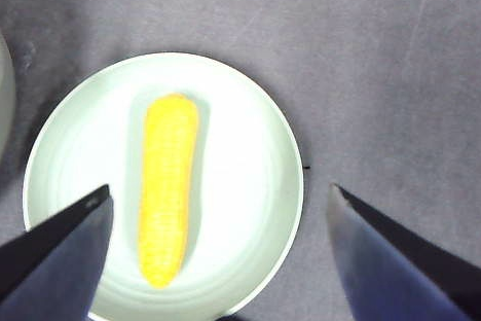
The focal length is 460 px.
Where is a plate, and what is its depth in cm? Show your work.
Location: (248, 180)
Endpoints: (89, 78), (247, 301)
Span in pixels = sqrt((247 - 89)^2 + (301 - 78)^2) = 273 px
Physical span ≈ 19.8 cm
Depth = focal length * physical span / span in pixels = 460 * 19.8 / 273 = 33.4 cm
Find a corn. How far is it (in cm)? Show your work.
Location: (173, 118)
Endpoints: (155, 286), (174, 93)
Span in pixels = sqrt((174 - 155)^2 + (286 - 93)^2) = 194 px
Physical span ≈ 13.3 cm
Depth = focal length * physical span / span in pixels = 460 * 13.3 / 194 = 31.5 cm
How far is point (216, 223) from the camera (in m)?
0.345
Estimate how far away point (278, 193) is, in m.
0.346
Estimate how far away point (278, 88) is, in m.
0.381
